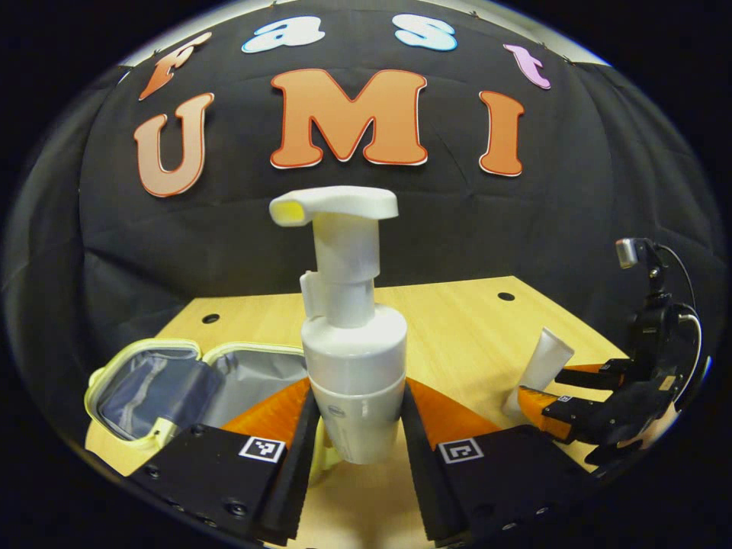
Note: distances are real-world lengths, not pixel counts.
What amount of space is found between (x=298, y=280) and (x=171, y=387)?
0.51 metres

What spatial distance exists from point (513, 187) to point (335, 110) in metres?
0.56

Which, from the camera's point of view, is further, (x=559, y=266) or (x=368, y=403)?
(x=559, y=266)

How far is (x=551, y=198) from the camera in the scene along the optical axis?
0.64 meters

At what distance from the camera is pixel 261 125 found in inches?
17.50

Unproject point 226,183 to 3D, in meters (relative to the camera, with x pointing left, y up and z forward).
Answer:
(0.357, 0.270, 0.517)

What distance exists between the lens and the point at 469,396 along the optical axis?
35.0cm

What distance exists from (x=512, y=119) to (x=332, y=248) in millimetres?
791

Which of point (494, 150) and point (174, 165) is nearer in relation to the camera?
point (174, 165)

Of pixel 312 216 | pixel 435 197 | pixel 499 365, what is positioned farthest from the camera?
pixel 435 197

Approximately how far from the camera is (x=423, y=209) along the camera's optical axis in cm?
62.6

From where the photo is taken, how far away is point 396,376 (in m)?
0.10

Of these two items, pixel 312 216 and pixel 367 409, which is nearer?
pixel 312 216

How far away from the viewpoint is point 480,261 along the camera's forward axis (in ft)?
2.46

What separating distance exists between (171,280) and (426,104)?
992 millimetres

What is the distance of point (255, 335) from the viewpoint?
562mm

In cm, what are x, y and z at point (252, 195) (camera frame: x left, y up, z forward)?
(28.9, 23.2, 55.0)

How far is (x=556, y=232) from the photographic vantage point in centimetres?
72.6

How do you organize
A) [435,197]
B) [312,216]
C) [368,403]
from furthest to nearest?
[435,197]
[368,403]
[312,216]

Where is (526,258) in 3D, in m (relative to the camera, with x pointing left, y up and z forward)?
(-0.600, 0.069, 0.771)

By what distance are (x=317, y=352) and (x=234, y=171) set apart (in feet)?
2.01

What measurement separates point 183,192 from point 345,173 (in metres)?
0.46

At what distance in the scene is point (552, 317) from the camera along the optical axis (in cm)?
54.1
